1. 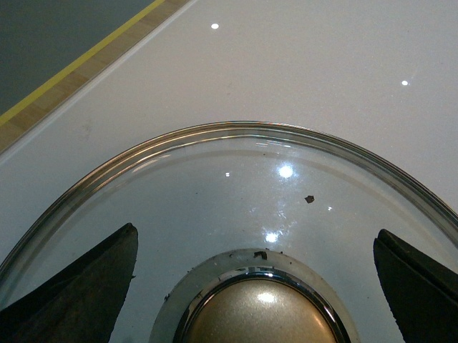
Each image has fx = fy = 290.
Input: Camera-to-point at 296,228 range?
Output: 0.175 m.
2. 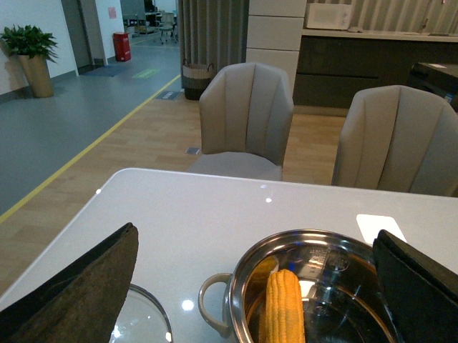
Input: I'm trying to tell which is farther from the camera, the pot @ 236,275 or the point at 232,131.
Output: The point at 232,131.
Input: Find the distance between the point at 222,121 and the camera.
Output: 1.538 m.
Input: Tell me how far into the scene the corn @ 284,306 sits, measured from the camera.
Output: 0.340 m.
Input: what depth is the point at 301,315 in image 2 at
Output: 0.339 m.
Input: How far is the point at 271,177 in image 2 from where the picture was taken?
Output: 1.398 m.
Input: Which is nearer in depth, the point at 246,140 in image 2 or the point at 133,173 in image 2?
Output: The point at 133,173 in image 2.
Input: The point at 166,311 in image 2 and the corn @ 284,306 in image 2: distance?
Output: 0.218 m.
